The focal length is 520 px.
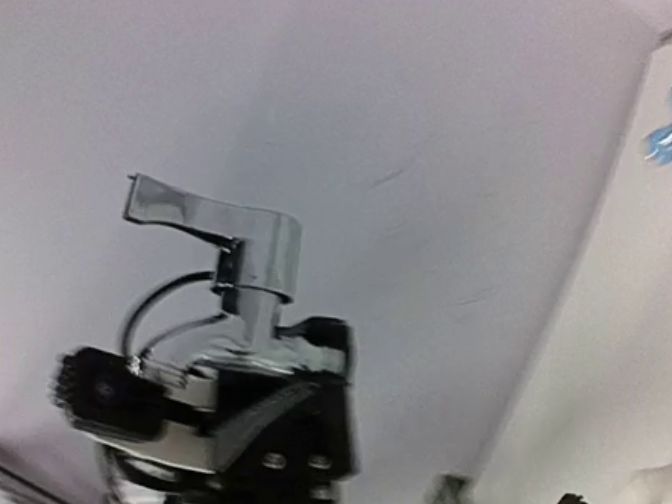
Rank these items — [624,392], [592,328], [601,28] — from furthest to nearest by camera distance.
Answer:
[601,28]
[592,328]
[624,392]

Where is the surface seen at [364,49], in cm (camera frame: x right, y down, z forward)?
(3.5, -26.0, 63.7)

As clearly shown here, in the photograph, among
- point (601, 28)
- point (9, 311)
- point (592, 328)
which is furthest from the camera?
point (9, 311)

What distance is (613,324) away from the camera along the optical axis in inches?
19.89

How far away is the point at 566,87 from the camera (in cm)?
63.9

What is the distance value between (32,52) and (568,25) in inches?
29.71

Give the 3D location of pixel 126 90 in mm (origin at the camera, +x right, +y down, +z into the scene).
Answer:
(-280, -216, 641)

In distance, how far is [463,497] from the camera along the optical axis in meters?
0.663

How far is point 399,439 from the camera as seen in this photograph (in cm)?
70.0

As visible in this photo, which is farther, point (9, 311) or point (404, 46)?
point (9, 311)

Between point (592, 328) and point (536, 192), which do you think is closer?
point (592, 328)

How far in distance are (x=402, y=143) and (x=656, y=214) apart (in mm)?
320

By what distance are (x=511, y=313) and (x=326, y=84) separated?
1.273 feet

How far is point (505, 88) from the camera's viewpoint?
2.104 feet

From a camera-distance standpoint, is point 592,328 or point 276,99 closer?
point 592,328

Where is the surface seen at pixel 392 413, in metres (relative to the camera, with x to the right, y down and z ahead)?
(0.076, 0.223, 0.695)

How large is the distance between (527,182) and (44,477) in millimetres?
862

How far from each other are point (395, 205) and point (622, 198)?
0.956 feet

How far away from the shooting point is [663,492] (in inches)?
11.56

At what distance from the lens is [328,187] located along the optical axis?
0.658 m

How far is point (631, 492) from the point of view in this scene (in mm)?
308

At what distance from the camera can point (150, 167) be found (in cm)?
65.4

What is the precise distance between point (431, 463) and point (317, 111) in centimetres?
51.2
